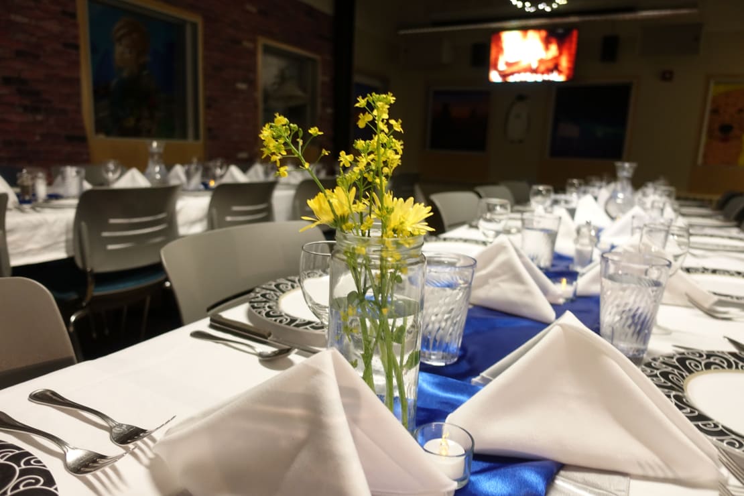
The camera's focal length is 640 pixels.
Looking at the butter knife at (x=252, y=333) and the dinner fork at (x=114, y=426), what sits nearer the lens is the dinner fork.
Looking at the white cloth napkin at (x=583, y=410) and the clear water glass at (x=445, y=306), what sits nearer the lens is the white cloth napkin.
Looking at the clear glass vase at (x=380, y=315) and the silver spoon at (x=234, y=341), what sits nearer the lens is the clear glass vase.
